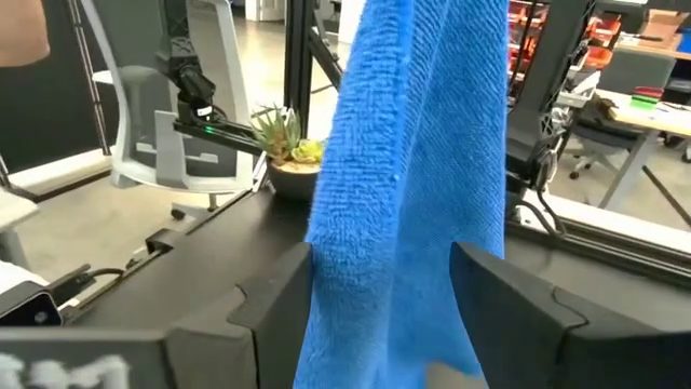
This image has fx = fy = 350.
The point at column 582, row 68 appears at a camera distance of 162.5 cm.
The point at column 84, row 326 lies at roughly 31.5 cm from the camera.
From the lens, the point at column 564, row 17 is about 39.0 cm away.
